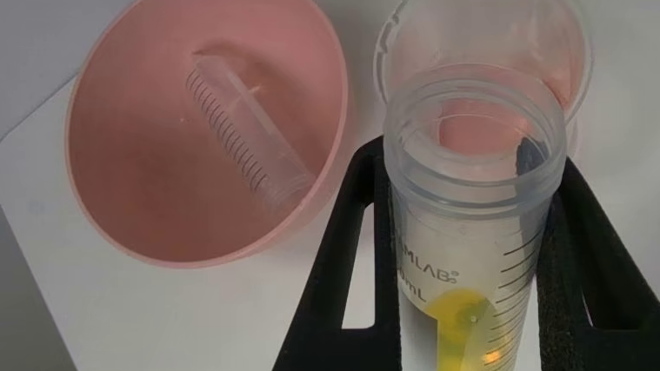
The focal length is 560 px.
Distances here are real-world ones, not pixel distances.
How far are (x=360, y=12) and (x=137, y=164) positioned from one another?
0.16m

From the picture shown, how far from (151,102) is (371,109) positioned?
0.412ft

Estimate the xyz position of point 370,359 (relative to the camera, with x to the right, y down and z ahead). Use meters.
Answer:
(0.006, 0.023, 0.075)

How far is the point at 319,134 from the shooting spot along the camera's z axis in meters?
0.33

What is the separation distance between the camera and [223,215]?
33.0cm

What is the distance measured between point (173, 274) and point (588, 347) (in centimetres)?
32.1

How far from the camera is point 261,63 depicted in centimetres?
33.9

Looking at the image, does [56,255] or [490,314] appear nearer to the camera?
[490,314]

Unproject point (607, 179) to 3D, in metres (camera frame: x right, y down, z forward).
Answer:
(0.144, -0.003, 0.275)

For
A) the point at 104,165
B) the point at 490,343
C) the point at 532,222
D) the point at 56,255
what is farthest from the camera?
the point at 56,255

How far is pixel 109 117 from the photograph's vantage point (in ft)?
1.05

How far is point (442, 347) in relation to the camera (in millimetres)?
124

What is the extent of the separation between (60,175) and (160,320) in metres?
0.13

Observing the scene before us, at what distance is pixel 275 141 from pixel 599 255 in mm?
248

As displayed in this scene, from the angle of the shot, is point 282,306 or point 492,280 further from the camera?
point 282,306

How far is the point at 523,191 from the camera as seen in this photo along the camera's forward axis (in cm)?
9.5

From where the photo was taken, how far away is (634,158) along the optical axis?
271 millimetres

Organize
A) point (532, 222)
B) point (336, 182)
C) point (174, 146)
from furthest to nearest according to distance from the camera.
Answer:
1. point (174, 146)
2. point (336, 182)
3. point (532, 222)

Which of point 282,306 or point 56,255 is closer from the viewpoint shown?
point 282,306

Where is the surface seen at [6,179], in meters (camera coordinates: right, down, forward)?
(-0.221, -0.005, 0.422)

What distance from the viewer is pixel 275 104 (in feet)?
1.13

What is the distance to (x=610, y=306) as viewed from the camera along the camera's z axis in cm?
8.0

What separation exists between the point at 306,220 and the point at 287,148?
0.215ft
